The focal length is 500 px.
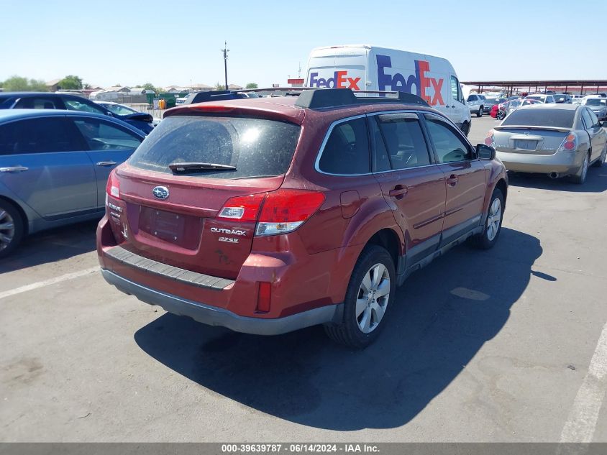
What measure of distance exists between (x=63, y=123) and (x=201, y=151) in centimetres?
385

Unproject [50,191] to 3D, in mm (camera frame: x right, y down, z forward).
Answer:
(-3025, -430, 6041)

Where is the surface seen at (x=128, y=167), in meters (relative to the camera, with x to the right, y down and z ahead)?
(-1.32, -0.45, 3.81)

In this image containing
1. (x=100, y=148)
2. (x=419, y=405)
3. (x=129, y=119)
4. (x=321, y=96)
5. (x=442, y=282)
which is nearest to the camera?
(x=419, y=405)

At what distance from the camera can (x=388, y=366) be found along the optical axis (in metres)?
3.58

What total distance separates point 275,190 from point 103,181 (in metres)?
4.28

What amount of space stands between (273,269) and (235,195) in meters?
0.51

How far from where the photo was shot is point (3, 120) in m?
5.82

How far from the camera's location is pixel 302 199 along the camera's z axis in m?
3.11

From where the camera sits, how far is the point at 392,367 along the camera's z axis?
11.7 ft

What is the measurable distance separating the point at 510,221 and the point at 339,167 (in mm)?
5123

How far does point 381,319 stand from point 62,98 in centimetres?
905

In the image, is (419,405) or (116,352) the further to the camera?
(116,352)

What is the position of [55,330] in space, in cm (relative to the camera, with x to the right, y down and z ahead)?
(-200, 83, 406)

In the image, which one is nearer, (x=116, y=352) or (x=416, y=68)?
(x=116, y=352)

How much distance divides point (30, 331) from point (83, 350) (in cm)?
61

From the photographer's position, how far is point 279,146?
10.7 ft

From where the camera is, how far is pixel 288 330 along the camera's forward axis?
318 cm

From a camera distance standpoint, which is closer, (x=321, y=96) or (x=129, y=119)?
(x=321, y=96)

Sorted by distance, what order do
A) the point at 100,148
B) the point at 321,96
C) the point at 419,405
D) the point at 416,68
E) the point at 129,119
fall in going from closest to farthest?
the point at 419,405 → the point at 321,96 → the point at 100,148 → the point at 129,119 → the point at 416,68

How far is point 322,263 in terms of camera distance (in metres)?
3.24

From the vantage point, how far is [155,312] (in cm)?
443

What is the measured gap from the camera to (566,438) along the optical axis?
9.43ft
